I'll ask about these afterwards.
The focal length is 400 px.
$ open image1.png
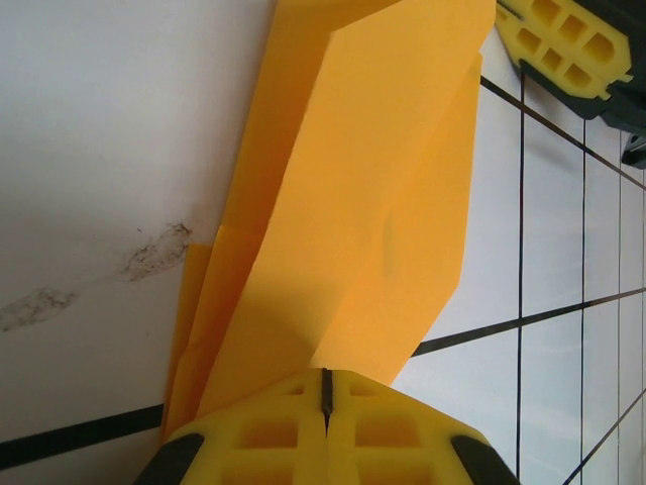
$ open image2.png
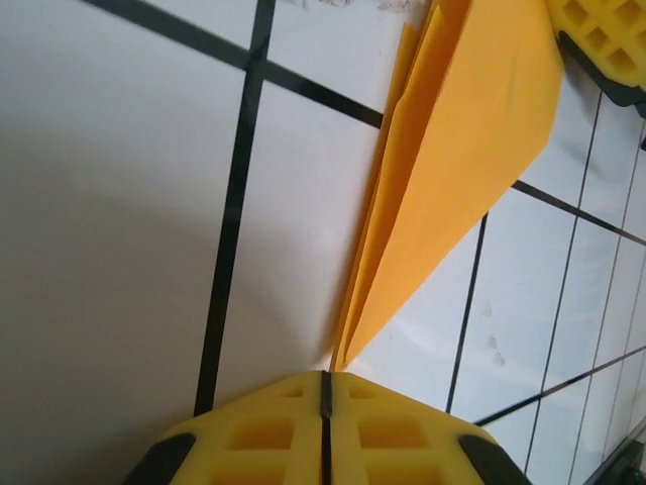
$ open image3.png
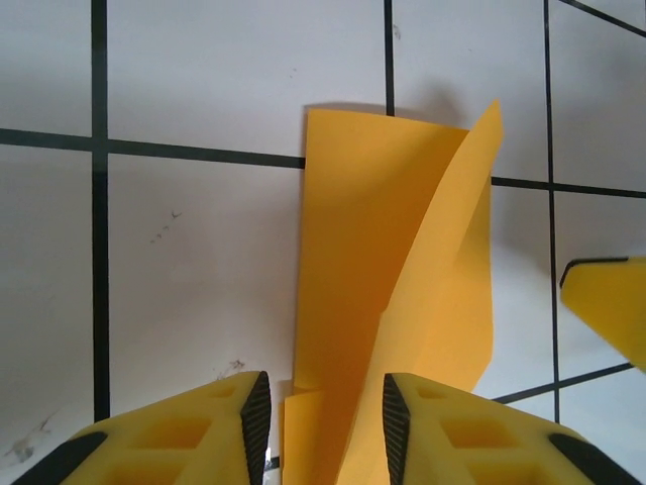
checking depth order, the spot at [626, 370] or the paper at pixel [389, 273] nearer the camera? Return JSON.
{"value": "paper at pixel [389, 273]"}
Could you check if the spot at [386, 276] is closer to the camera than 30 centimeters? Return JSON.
{"value": true}
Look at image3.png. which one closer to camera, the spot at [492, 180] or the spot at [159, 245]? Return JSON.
{"value": "spot at [159, 245]"}
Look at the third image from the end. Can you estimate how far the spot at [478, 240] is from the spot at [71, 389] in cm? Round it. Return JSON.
{"value_cm": 14}
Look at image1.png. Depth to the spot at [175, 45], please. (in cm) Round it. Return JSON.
{"value_cm": 7}
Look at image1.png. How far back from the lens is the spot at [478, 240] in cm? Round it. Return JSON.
{"value_cm": 16}
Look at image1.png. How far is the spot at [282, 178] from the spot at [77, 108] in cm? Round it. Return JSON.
{"value_cm": 4}
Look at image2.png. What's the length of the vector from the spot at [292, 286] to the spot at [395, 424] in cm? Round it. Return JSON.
{"value_cm": 4}
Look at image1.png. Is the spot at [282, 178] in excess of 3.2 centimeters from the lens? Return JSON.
{"value": true}
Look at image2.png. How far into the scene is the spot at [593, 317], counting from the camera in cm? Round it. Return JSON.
{"value_cm": 26}
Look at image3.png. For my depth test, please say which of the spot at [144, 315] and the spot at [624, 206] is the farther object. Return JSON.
{"value": "spot at [624, 206]"}
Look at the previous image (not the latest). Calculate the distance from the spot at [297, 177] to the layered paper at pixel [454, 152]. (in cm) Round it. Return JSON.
{"value_cm": 6}
